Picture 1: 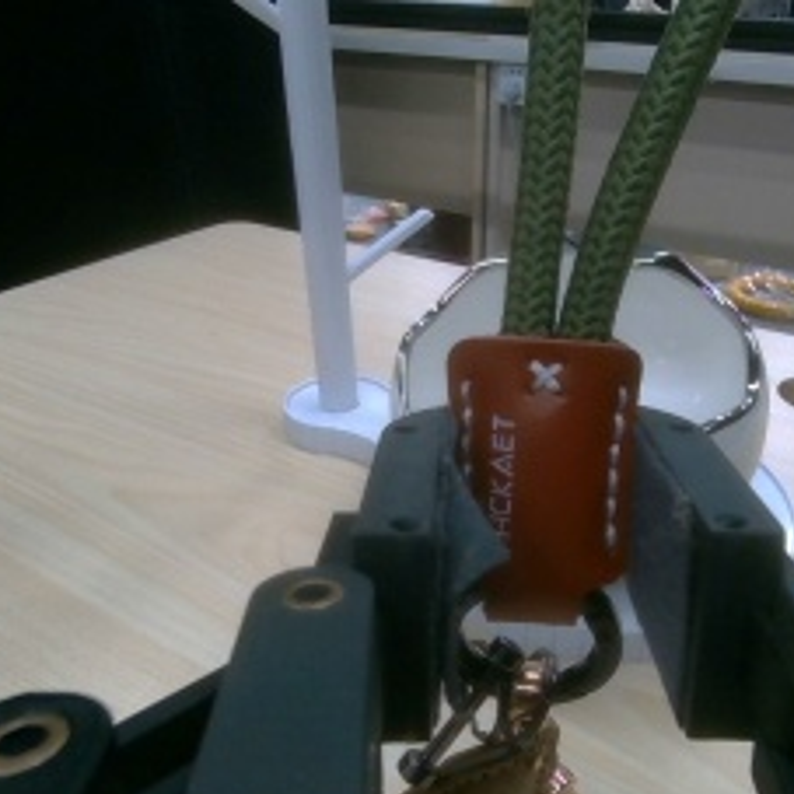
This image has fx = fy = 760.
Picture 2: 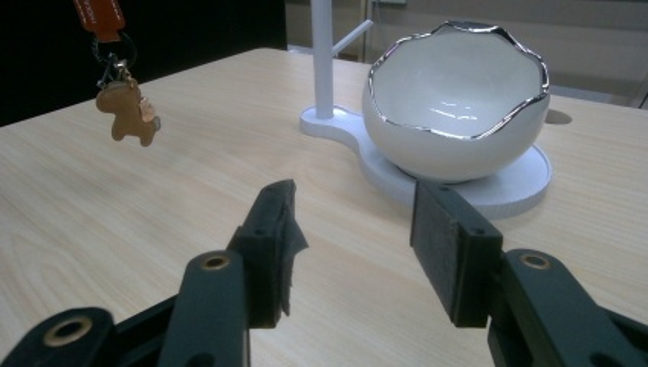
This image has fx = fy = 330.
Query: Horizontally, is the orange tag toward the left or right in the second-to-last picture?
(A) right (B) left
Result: A
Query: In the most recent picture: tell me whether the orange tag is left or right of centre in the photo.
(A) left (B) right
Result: A
